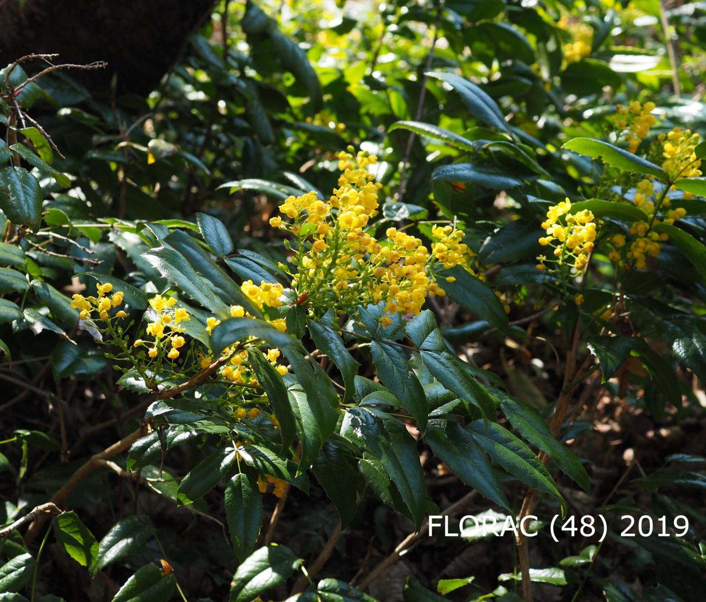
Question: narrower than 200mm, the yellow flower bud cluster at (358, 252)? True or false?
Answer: True.

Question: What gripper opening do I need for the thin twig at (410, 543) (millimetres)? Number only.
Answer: 6

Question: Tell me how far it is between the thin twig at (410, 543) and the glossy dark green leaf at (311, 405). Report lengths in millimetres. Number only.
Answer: 254

